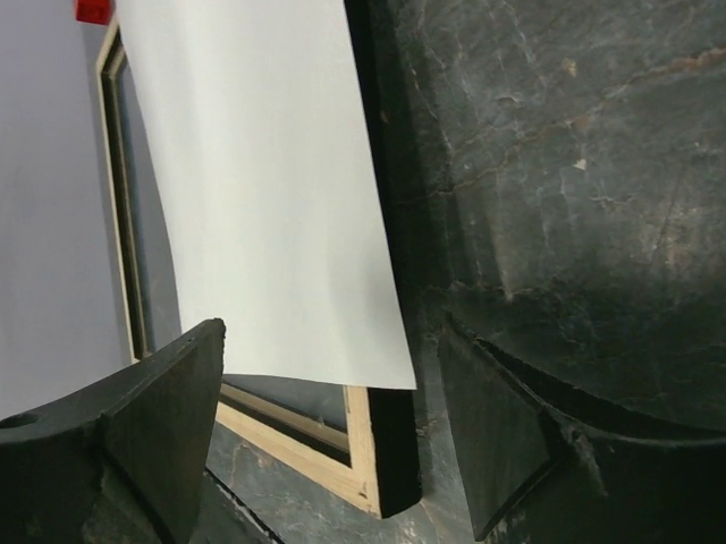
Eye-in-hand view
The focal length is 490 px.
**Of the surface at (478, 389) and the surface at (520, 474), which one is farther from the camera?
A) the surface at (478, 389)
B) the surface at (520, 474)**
A)

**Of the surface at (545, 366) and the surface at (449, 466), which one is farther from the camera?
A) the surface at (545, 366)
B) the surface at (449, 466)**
B)

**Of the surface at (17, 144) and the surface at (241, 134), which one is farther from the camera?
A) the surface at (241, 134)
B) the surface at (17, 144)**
B)

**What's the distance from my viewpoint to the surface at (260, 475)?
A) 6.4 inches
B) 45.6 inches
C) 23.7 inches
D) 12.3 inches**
D)

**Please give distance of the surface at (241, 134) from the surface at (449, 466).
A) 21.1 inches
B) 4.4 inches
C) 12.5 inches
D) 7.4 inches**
D)

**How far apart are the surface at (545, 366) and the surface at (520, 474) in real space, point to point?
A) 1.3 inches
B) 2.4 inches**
B)

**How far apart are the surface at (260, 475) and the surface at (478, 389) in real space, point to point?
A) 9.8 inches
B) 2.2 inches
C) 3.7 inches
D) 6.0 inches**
A)

